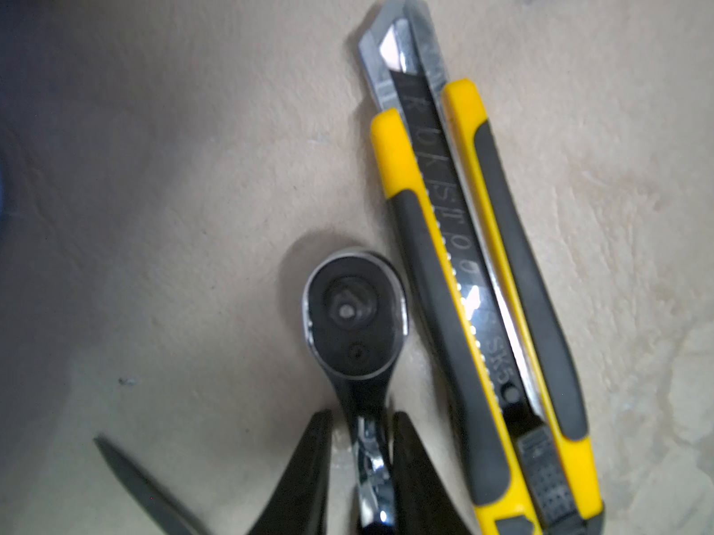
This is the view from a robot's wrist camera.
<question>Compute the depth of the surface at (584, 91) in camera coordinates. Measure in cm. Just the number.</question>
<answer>8.5</answer>
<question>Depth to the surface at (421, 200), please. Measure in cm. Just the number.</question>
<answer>7.6</answer>
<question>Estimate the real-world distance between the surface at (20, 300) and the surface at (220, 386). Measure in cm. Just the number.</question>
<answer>5.9</answer>
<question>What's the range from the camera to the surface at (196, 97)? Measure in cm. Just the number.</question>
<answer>7.8</answer>
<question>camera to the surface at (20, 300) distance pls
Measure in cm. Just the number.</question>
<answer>8.5</answer>
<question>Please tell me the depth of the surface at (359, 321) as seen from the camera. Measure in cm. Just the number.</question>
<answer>7.6</answer>
